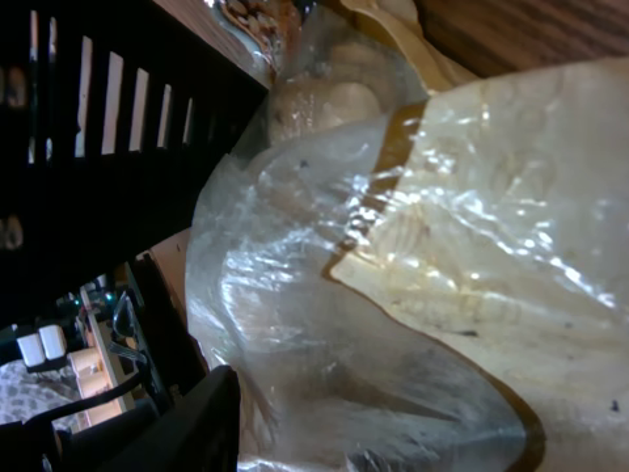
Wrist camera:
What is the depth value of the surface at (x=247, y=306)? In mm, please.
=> 122 millimetres.
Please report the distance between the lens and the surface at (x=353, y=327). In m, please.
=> 0.10 metres.
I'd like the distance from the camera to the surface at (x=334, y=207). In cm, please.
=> 9 centimetres.
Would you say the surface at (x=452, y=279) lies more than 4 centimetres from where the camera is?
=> Yep.
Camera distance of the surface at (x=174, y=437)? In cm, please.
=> 7 centimetres.
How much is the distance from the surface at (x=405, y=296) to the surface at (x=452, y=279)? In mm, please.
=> 11 millimetres.
